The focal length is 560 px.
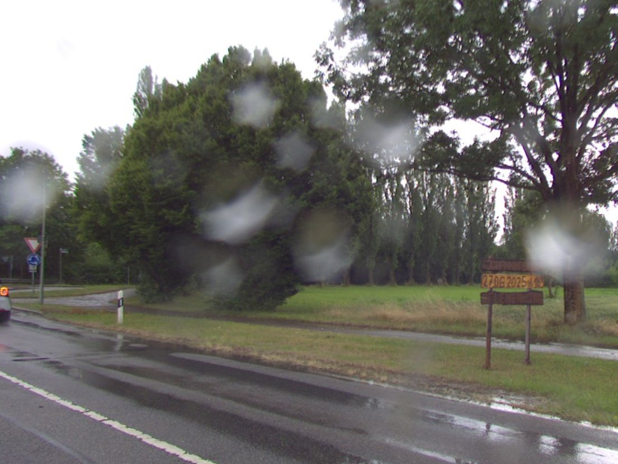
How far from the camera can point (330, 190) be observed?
803 inches

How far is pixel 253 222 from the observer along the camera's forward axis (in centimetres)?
2047

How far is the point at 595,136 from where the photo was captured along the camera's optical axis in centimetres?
1655

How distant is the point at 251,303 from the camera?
22.6m

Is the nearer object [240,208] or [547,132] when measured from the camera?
[547,132]

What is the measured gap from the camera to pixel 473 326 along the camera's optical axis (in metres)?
15.8

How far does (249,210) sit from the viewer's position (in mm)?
20627

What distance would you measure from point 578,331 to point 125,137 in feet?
69.6

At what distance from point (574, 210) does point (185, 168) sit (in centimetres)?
1336

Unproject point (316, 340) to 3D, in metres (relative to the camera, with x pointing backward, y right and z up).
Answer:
(-12.64, 0.18, -2.40)

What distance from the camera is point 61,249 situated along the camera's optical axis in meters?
63.8

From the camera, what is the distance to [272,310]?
22.7 m

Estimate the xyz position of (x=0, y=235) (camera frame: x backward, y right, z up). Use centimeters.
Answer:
(-5892, -3040, -42)

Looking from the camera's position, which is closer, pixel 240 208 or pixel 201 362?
pixel 240 208

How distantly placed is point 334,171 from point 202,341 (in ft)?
34.2

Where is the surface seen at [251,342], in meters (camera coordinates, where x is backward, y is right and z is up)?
(-12.27, -1.23, -2.35)

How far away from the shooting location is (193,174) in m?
21.5

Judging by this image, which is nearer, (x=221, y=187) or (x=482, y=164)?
(x=482, y=164)

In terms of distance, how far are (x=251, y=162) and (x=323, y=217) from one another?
10.6 feet

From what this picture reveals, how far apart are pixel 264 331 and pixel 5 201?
55.4 meters

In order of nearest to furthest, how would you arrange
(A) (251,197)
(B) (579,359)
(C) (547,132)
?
(B) (579,359) → (C) (547,132) → (A) (251,197)

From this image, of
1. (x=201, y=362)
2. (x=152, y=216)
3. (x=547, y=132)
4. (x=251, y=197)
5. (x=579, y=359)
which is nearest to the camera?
(x=579, y=359)

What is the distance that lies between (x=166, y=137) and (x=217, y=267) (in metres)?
5.93
